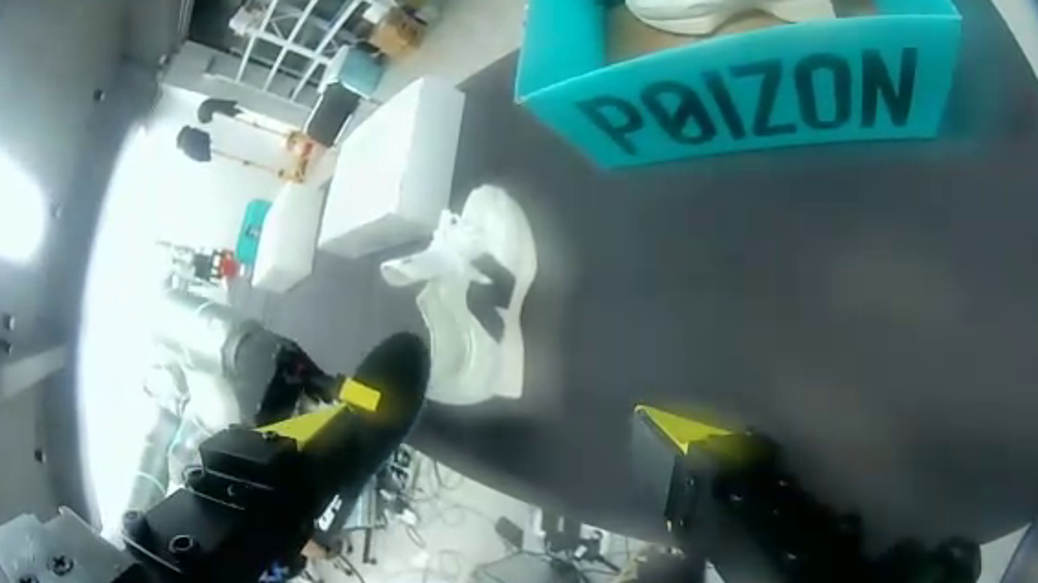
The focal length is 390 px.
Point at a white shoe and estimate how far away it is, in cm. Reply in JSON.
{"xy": [483, 248], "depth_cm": 47.0}
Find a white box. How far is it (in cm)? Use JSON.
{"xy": [393, 175], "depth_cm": 61.9}
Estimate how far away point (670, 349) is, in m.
0.344
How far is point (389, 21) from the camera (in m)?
2.699
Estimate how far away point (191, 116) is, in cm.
326.9
